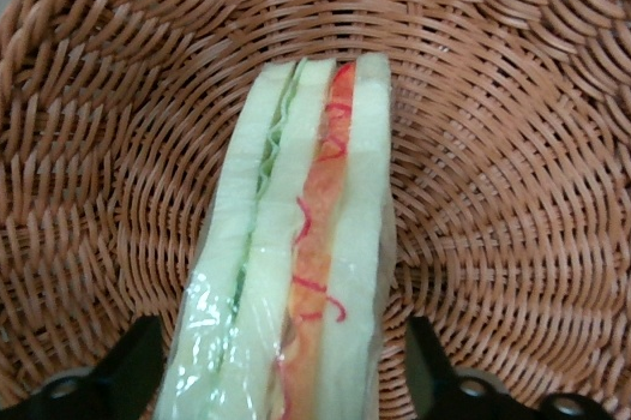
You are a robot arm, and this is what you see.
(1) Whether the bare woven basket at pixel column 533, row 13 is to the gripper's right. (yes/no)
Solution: Yes
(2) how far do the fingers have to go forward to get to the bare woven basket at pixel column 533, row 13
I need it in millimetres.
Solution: 10
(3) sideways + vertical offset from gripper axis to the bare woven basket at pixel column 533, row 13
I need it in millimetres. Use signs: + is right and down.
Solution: 83, -108
